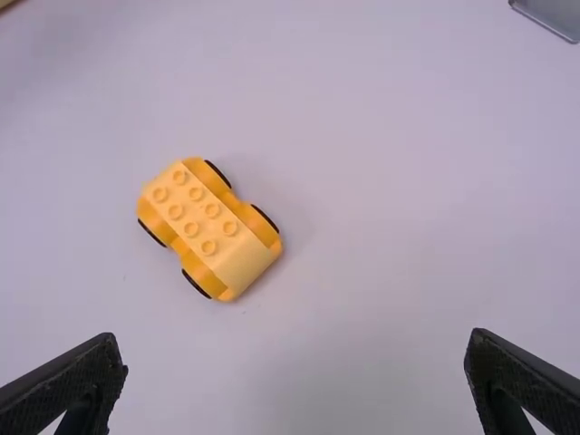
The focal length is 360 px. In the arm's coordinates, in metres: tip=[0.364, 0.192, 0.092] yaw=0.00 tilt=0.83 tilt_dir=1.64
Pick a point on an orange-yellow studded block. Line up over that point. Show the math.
Orange-yellow studded block: pixel (224, 240)
Going straight down, the gripper lands at: (311, 357)
Gap right in the image ≈ -0.046 m
Gap up in the image ≈ 0.063 m
Image right, in the arm's axes = (cos(yaw), sin(yaw)) = (cos(0.00), sin(0.00)) = (1.000, 0.000)
Image up, in the arm's axes = (-sin(yaw), cos(yaw)) = (0.000, 1.000)
Move = gap right × image right + gap up × image up = -0.046 × (1.000, 0.000) + 0.063 × (0.000, 1.000) = (-0.046, 0.063) m
Target = tip + move = (0.364, 0.192) + (-0.046, 0.063) = (0.318, 0.255) m
Length of the move = √((-0.046)² + 0.063²) = 0.078 m
Lined up before moving (within 0.02 m)? 0.078 ≥ 0.02, so no
